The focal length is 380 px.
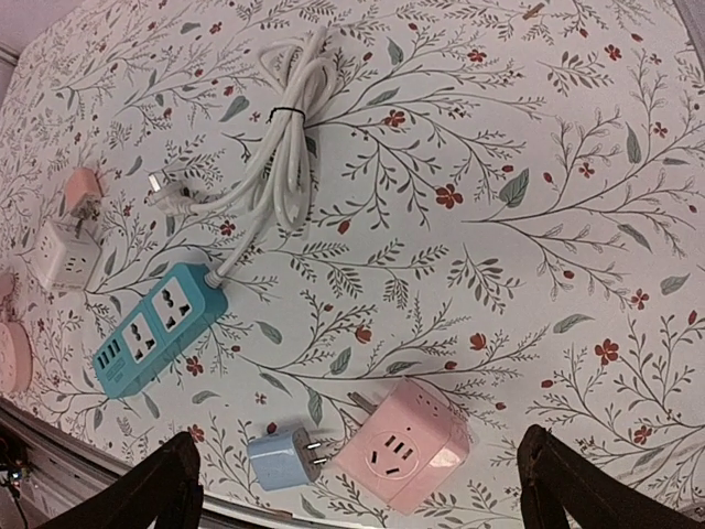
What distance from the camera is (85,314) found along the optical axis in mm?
342

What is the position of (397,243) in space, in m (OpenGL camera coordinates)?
(0.031, 0.014, -0.267)

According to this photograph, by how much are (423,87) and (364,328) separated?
0.193 meters

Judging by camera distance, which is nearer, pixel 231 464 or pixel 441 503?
pixel 441 503

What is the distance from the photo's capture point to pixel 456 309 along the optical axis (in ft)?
0.825

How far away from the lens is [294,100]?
259 millimetres

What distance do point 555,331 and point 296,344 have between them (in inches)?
7.43

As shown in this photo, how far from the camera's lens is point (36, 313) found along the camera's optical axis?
37.2 centimetres

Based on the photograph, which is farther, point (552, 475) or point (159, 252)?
point (159, 252)

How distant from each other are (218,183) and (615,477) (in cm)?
40.7

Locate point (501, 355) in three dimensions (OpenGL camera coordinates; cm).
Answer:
(10.2, -6.4, -24.0)

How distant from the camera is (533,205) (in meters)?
0.245

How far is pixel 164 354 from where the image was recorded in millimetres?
281

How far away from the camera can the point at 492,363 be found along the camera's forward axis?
241mm

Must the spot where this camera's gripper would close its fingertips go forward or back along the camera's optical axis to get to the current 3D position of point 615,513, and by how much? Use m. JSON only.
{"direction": "back", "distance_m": 0.045}

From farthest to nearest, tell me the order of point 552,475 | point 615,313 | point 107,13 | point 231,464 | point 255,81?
point 107,13 > point 255,81 > point 231,464 > point 615,313 > point 552,475

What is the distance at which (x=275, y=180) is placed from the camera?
10.19 inches

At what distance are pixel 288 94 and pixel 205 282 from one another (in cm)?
15.9

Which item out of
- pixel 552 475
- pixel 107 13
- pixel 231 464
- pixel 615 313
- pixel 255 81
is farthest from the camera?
pixel 107 13

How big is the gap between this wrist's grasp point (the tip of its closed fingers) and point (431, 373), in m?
0.168

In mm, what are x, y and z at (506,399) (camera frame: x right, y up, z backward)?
(106, -96, -236)

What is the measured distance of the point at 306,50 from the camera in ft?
0.892

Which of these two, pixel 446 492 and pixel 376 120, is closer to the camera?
pixel 446 492

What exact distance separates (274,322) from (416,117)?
0.192 m

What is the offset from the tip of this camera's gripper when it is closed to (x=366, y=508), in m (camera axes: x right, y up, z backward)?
(0.008, -0.139, -0.156)

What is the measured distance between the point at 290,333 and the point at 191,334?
0.084 meters

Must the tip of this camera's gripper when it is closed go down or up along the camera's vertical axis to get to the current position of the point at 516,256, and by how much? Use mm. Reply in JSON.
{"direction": "up", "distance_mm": 57}
